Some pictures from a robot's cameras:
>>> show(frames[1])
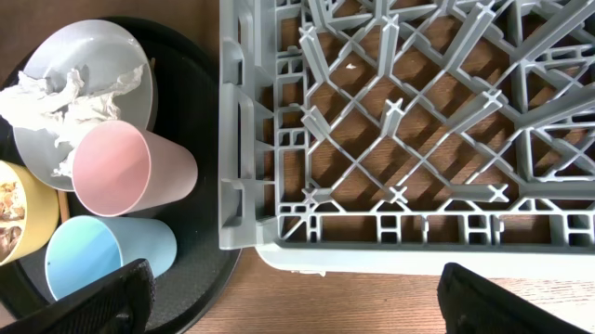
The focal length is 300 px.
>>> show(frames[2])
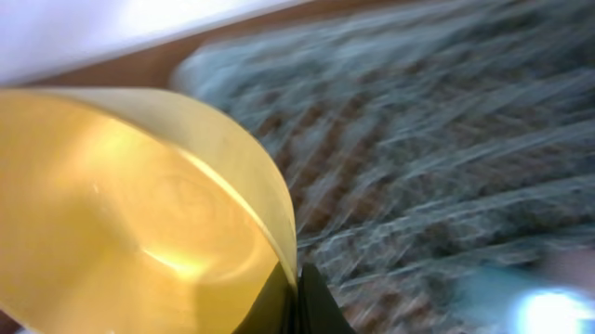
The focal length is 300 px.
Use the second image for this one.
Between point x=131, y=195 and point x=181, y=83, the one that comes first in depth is point x=131, y=195.
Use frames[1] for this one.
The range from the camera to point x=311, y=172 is 27.9 cm.
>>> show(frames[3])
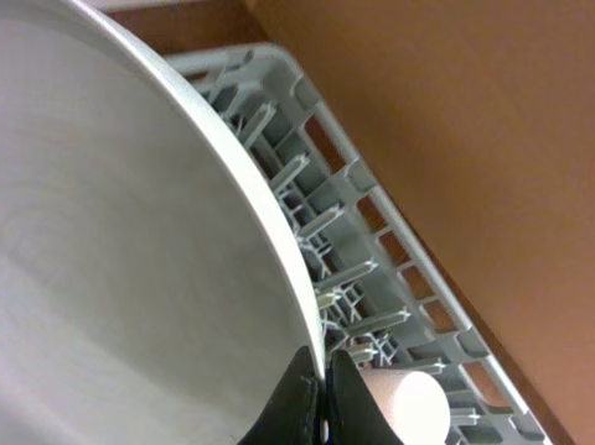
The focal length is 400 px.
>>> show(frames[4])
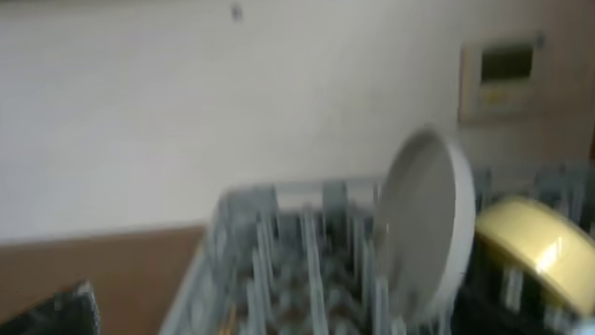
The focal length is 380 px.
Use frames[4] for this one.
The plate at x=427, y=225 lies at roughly 35.0 cm from the camera.
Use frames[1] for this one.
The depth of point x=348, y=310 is 27.2 cm.
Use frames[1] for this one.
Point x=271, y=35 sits 27.6 cm from the camera.
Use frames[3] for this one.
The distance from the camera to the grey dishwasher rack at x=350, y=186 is 39.7 cm.
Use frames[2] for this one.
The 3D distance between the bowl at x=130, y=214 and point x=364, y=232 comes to 26.5 cm.
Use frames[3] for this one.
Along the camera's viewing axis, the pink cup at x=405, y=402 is 28.8 cm out.
